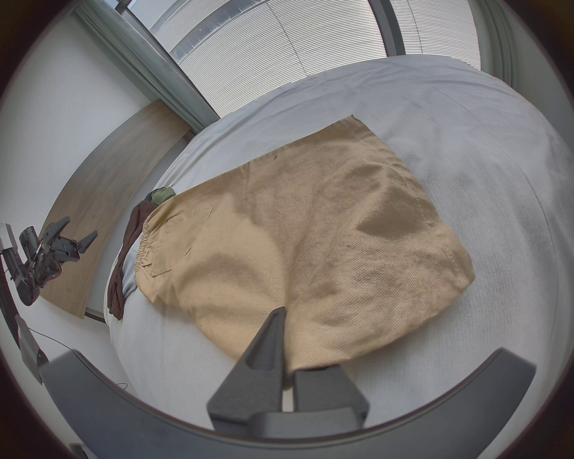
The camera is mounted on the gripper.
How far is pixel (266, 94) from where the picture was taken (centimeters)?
76.3cm.

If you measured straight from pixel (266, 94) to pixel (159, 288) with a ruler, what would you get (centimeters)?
108.9cm.

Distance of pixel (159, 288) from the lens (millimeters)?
166mm.

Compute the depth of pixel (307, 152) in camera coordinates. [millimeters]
182mm.

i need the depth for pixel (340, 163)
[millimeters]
140mm.

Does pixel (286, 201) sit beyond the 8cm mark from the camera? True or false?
True.

